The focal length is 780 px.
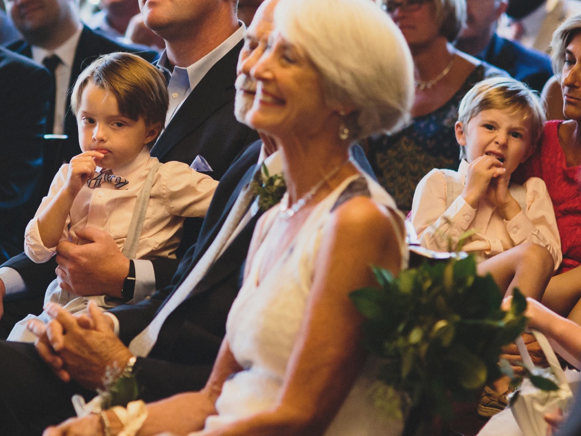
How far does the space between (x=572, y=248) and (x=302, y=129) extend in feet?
5.44

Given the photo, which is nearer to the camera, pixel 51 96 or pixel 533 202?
pixel 533 202

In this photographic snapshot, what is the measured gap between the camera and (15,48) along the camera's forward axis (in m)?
5.06

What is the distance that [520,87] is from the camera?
10.2ft

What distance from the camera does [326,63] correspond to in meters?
1.72

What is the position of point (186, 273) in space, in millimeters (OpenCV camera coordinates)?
(-314, 168, 2353)

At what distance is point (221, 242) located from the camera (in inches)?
88.9

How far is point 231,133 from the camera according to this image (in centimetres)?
282

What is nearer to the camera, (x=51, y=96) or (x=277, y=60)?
(x=277, y=60)

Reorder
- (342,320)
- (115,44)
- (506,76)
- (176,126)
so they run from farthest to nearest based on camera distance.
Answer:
1. (115,44)
2. (506,76)
3. (176,126)
4. (342,320)

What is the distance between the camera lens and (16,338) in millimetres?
2664

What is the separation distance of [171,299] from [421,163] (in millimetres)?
1835

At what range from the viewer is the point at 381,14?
69.8 inches

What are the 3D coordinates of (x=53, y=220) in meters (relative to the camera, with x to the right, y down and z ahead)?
(-0.81, 0.01, 2.68)

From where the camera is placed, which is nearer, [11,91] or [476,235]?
[476,235]

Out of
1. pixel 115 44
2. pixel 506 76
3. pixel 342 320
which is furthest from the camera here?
pixel 115 44

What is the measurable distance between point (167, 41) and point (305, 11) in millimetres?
1566

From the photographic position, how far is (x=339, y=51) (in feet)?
5.63

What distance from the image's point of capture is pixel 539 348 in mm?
2801

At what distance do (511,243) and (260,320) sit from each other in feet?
5.23

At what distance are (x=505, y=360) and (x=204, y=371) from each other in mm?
860

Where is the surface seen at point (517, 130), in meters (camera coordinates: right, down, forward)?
(0.89, -0.34, 3.04)

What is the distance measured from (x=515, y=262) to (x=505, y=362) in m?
1.18
